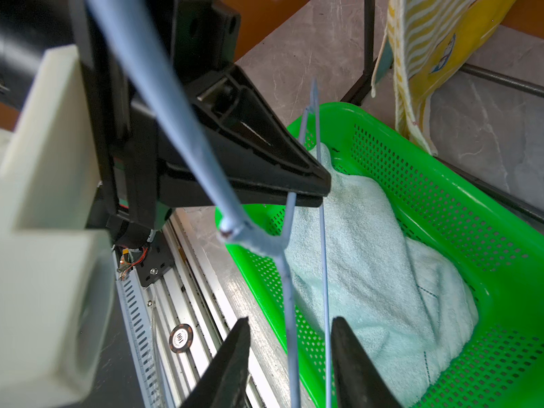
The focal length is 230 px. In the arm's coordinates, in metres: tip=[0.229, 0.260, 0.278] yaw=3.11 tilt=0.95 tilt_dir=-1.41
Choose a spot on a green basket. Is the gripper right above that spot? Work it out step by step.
Green basket: at (530, 349)
Going straight down, the gripper lands at: (341, 323)
Error right in the image ≈ 0.176 m
Error up in the image ≈ -0.018 m
Image right, in the arm's axes = (cos(yaw), sin(yaw)) = (cos(3.11), sin(3.11)) = (-1.000, 0.032)
Image up, in the arm's axes = (-sin(yaw), cos(yaw)) = (-0.032, -1.000)
Move = error right * image right + error up * image up = 0.176 * (-1.000, 0.032) + (-0.018) * (-0.032, -1.000) = (-0.175, 0.024) m
Target = tip + move = (0.229, 0.260) + (-0.175, 0.024) = (0.054, 0.284) m
Length of the move = sqrt((-0.175)^2 + 0.024^2) = 0.177 m
Lined up (within 0.02 m)? 0.177 >= 0.02, so no
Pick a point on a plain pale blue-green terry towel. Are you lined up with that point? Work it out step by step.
Plain pale blue-green terry towel: at (401, 295)
Going straight down, the gripper lands at: (341, 323)
Error right in the image ≈ 0.078 m
Error up in the image ≈ 0.029 m
Image right, in the arm's axes = (cos(yaw), sin(yaw)) = (cos(3.11), sin(3.11)) = (-1.000, 0.032)
Image up, in the arm's axes = (-sin(yaw), cos(yaw)) = (-0.032, -1.000)
Move = error right * image right + error up * image up = 0.078 * (-1.000, 0.032) + 0.029 * (-0.032, -1.000) = (-0.079, -0.027) m
Target = tip + move = (0.229, 0.260) + (-0.079, -0.027) = (0.150, 0.233) m
Length of the move = sqrt((-0.079)^2 + (-0.027)^2) = 0.083 m
Lined up (within 0.02 m)? 0.083 >= 0.02, so no
